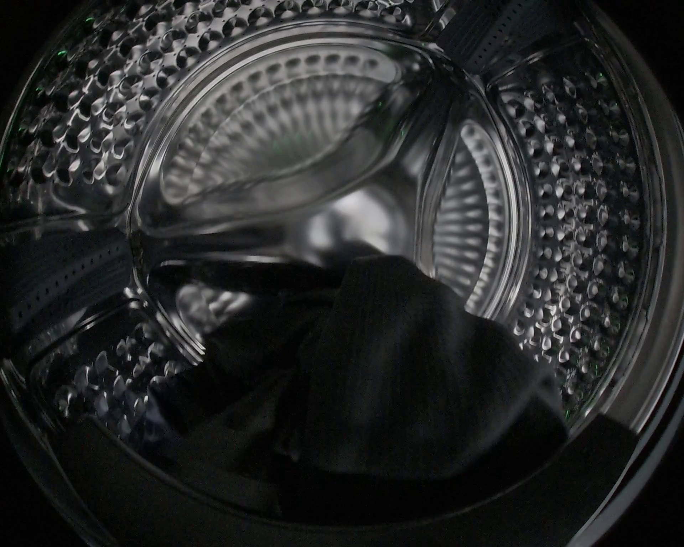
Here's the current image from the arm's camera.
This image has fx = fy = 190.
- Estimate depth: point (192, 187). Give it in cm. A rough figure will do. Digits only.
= 14
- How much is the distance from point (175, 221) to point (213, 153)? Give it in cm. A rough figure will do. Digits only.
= 8
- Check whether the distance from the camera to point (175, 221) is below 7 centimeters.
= nope
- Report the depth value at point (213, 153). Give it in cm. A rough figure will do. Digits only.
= 14
